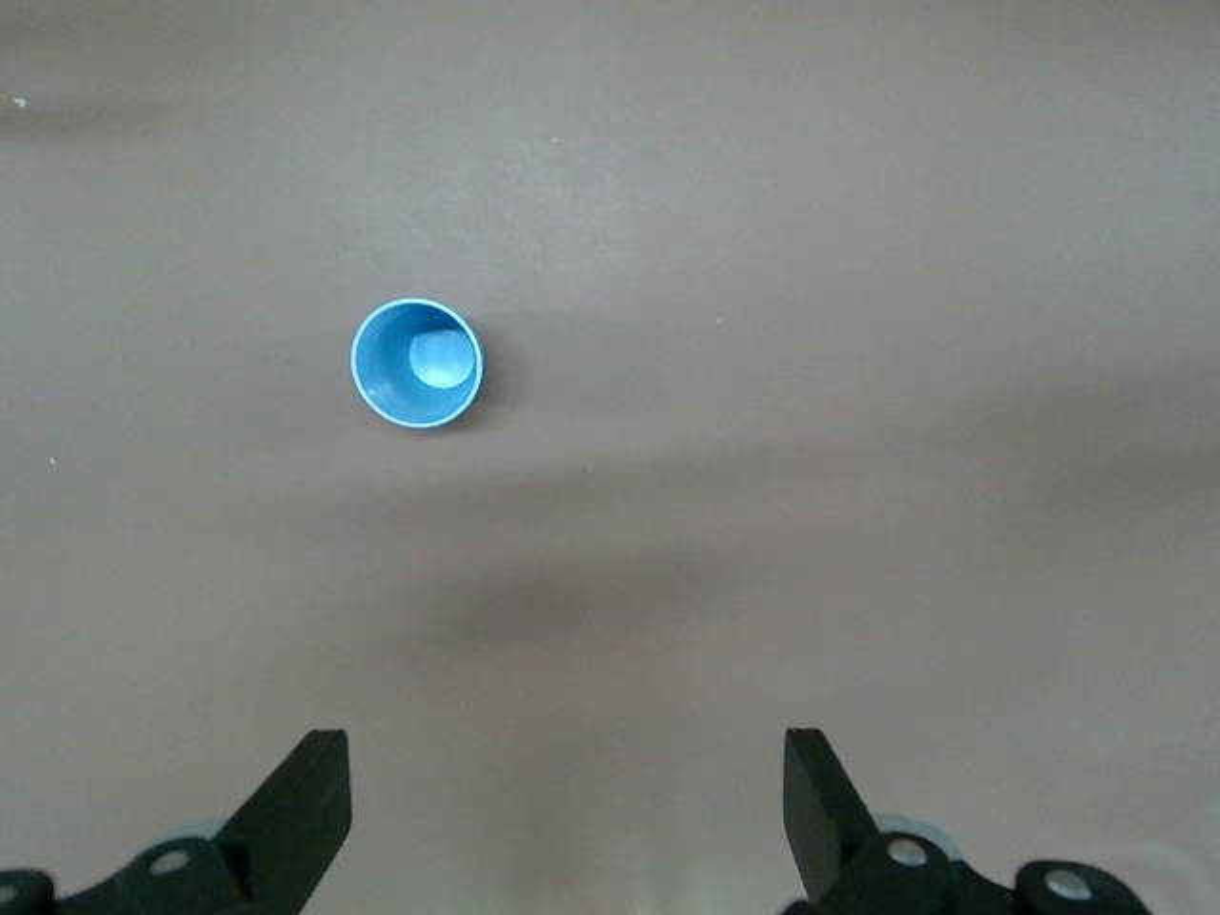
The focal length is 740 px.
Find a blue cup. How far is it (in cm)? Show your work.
Position in the image: (416, 365)
Opposite edges: (351, 364), (483, 364)
Span in pixels = 483 − 351 = 132 px
True span ≈ 9.1 cm
Depth = focal length × true span ÷ span in pixels = 740 × 9.1 ÷ 132 = 51.0 cm
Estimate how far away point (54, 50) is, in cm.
48.1
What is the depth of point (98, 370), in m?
0.528
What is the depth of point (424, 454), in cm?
56.1
